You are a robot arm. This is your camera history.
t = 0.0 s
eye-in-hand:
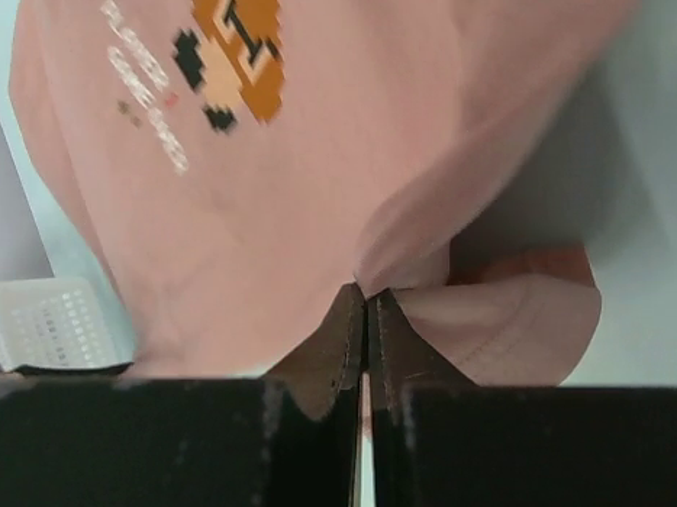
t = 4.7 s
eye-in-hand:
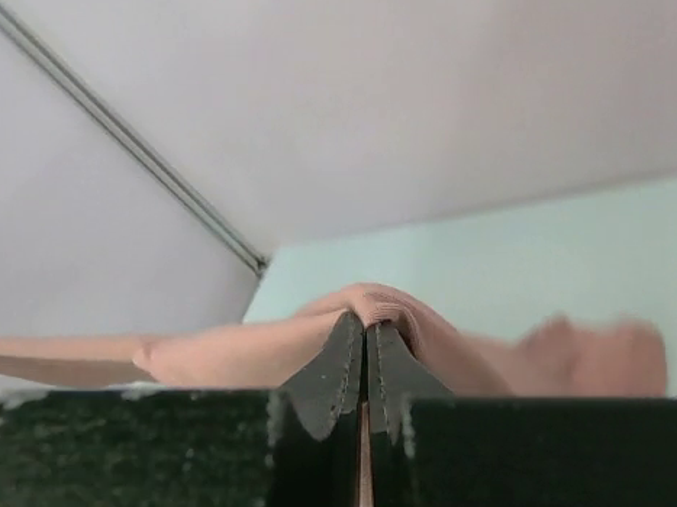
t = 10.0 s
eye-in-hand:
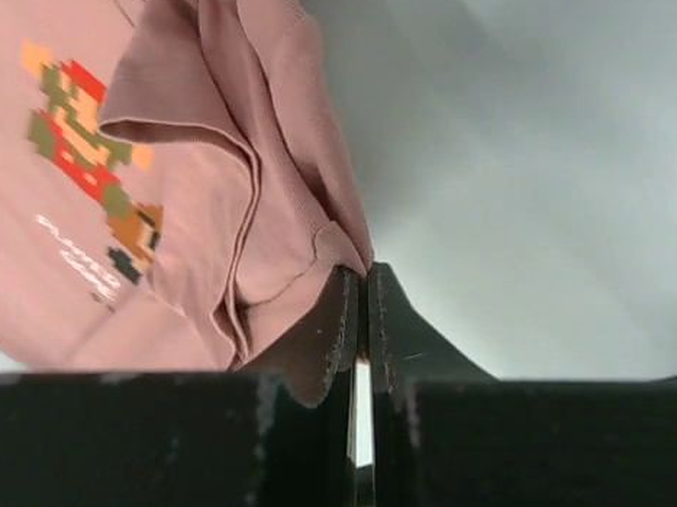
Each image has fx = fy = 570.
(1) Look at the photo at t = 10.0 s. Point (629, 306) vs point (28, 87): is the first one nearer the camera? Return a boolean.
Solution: True
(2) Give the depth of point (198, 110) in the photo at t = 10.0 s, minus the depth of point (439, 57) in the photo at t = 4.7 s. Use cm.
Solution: -52.1 centimeters.
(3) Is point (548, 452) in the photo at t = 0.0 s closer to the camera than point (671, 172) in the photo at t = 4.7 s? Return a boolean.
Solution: True
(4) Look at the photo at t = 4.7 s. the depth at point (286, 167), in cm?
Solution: Roughly 99.8 centimeters.
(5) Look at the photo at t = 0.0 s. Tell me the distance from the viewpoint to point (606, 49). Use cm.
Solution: Roughly 20.3 centimeters.
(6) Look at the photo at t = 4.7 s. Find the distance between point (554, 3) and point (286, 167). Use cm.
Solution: Roughly 53.1 centimeters.
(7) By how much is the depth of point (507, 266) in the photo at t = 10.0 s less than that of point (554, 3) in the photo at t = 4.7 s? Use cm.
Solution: 36.9 centimeters.
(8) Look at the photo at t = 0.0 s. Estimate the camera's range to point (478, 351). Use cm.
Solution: Roughly 18.7 centimeters.
